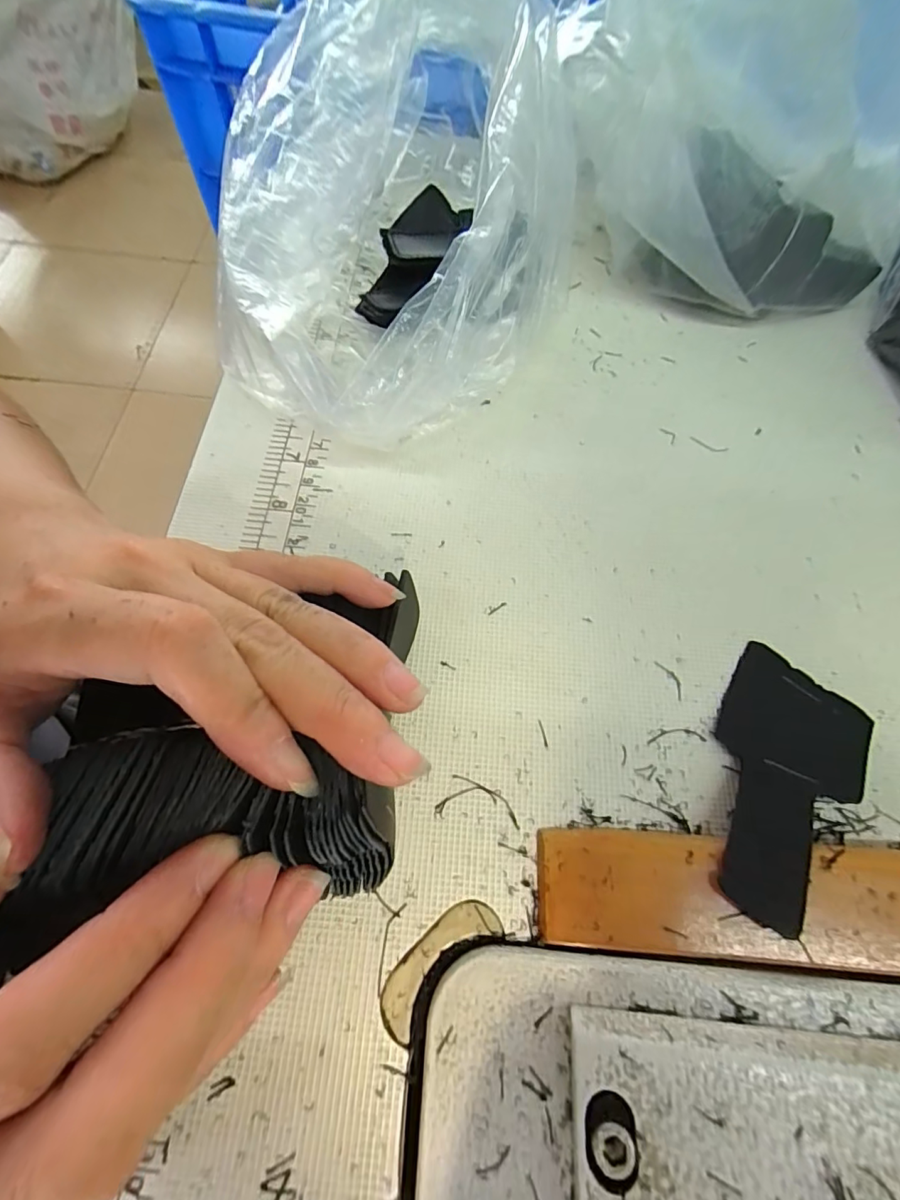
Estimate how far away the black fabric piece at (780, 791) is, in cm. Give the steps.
Edges: (821, 687), (725, 899)
Physical span ~ 7.8 cm
Span in pixels = sqrt((821 - 725)**2 + (899 - 687)**2) = 233 px
Focal length ~ 490 px
Depth = focal length * physical span / span in pixels = 490 * 7.8 / 233 = 16.4 cm
